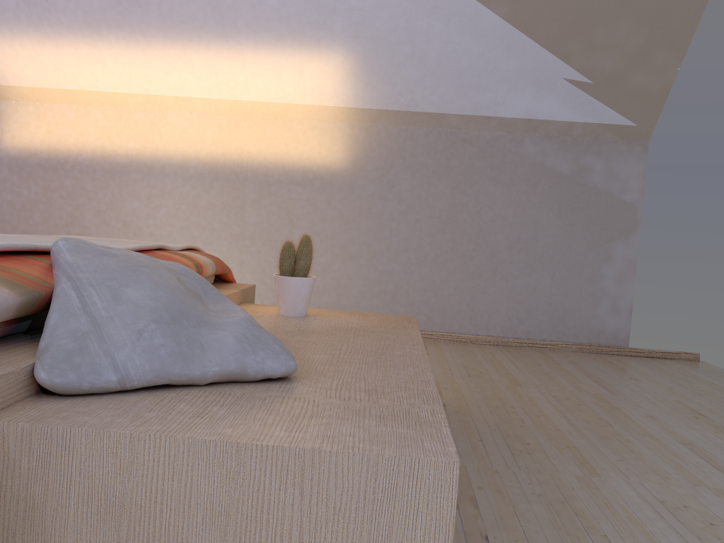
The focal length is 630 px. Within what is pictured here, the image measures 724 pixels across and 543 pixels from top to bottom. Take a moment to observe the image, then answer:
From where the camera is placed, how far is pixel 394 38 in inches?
129

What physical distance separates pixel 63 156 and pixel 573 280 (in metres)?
3.11

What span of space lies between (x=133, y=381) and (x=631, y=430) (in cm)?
172

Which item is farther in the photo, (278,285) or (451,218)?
(451,218)

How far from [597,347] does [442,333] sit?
2.95 feet

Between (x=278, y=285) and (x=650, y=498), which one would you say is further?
(x=278, y=285)

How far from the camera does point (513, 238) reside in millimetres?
3652

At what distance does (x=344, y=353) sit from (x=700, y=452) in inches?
47.8

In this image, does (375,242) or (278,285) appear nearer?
(278,285)

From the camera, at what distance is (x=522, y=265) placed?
144 inches

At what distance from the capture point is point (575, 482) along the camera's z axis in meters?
1.60

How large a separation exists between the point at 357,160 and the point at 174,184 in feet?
3.60

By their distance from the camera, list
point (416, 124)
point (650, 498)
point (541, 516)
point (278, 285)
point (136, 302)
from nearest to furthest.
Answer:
point (136, 302) → point (541, 516) → point (650, 498) → point (278, 285) → point (416, 124)

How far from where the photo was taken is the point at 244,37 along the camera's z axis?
333 cm

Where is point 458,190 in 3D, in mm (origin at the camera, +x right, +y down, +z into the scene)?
(562, -472, 3652)

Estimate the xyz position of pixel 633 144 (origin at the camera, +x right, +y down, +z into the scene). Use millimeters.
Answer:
(1553, -727, 3591)

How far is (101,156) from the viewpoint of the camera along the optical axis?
12.3 feet

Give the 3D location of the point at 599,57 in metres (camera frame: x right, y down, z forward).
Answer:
(1.23, -1.11, 3.25)

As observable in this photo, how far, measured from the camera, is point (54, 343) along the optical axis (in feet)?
3.26

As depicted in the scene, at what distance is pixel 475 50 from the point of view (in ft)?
10.8

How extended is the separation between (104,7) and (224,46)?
0.64m

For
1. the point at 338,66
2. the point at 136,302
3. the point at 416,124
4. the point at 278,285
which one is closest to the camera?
the point at 136,302

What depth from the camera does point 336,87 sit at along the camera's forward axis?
3499 mm
